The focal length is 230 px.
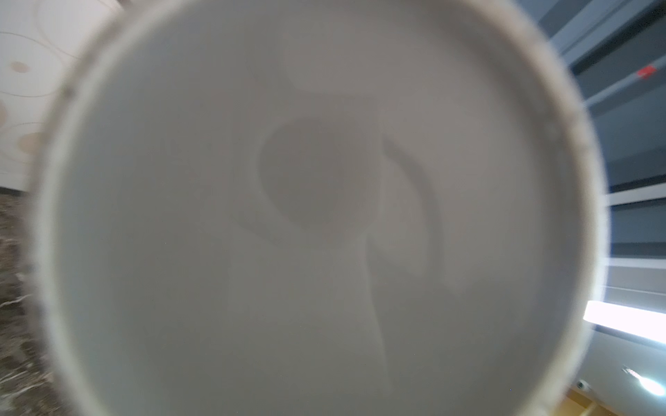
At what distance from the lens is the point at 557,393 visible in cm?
7.5

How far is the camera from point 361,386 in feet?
0.21

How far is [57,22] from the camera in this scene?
1.157 feet
